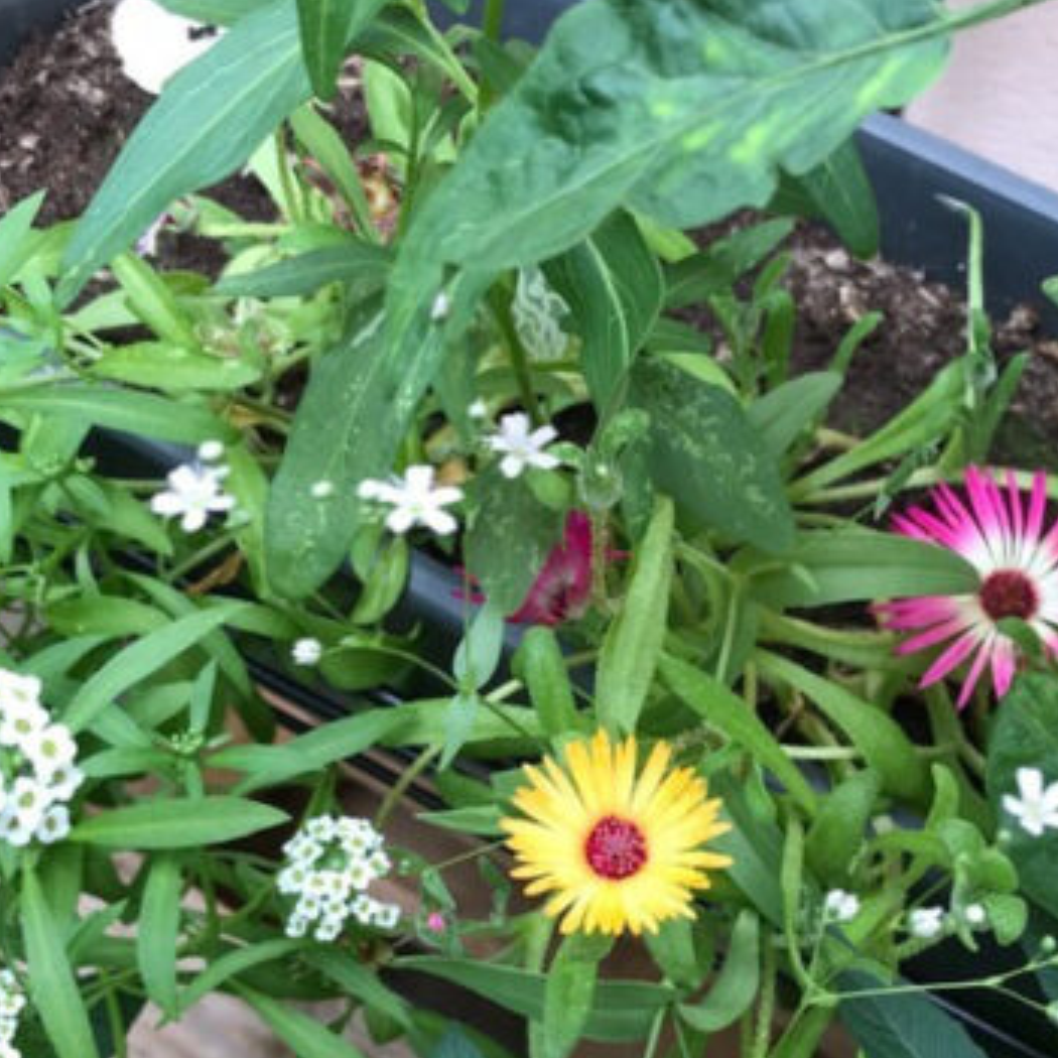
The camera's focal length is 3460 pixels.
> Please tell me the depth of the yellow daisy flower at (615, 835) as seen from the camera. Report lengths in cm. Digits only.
59.0
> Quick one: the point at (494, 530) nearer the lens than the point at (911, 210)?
Yes
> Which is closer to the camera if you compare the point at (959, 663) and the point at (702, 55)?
point at (702, 55)
